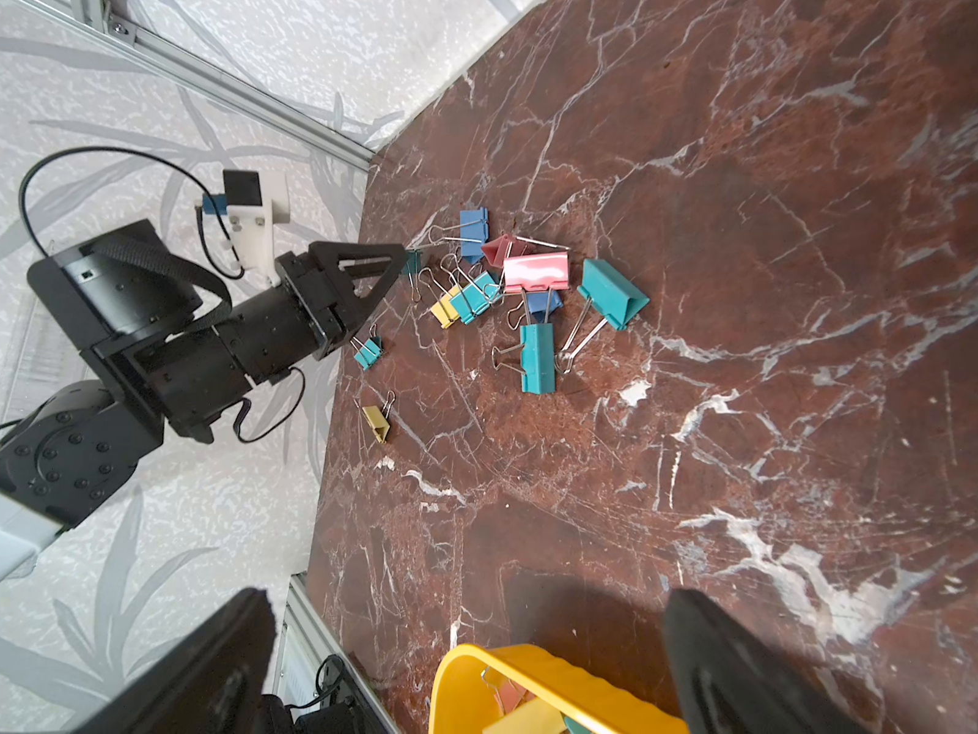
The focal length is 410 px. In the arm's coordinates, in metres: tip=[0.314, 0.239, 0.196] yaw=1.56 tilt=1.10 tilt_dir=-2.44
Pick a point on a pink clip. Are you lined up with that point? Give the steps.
Pink clip: at (535, 273)
Spot straight below the gripper: (769, 548)
Offset right in the image ≈ -0.119 m
Offset up in the image ≈ 0.181 m
Image right, in the arm's axes = (cos(yaw), sin(yaw)) = (cos(1.56), sin(1.56)) = (0.011, 1.000)
Image up, in the arm's axes = (-sin(yaw), cos(yaw)) = (-1.000, 0.011)
Move = offset right × image right + offset up × image up = -0.119 × (0.011, 1.000) + 0.181 × (-1.000, 0.011) = (-0.182, -0.117) m
Target = tip + move = (0.314, 0.239) + (-0.182, -0.117) = (0.132, 0.122) m
Length of the move = √((-0.182)² + (-0.117)²) = 0.216 m
Lined up (within 0.02 m)? 0.216 ≥ 0.02, so no
